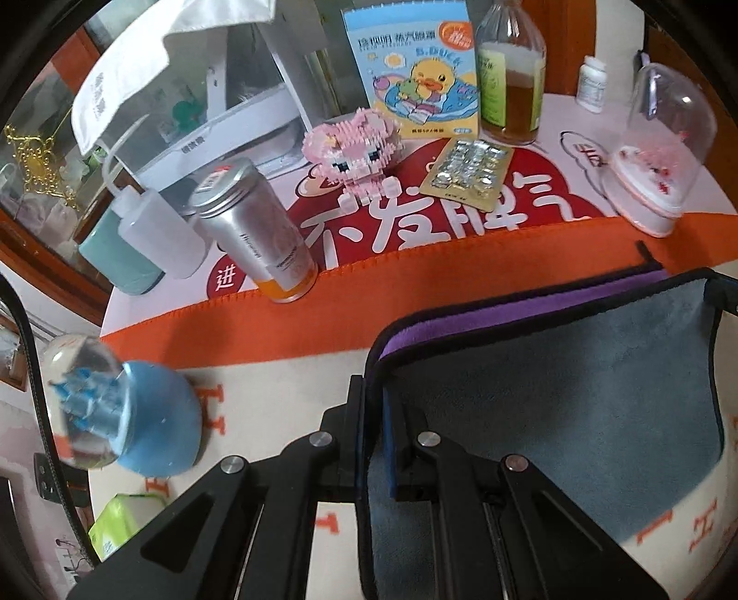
The distance from the surface at (229, 438) to the surface at (452, 513) is 8 inches.
The silver tube @ (258, 236) lies at roughly 7 inches from the camera.
The surface at (271, 191) has a depth from the camera of 6 inches.
The distance of the surface at (425, 229) from the surface at (271, 191) is about 5 inches.
Looking through the camera, the surface at (476, 193) is about 9 inches away.
For the surface at (452, 513) versus the surface at (425, 229), the deeper object is the surface at (425, 229).
Of the surface at (567, 202) and the surface at (339, 458), the camera is closer to the surface at (339, 458).
In the real scene, the surface at (339, 458) and the silver tube @ (258, 236) are separated by 6 inches, point to point.
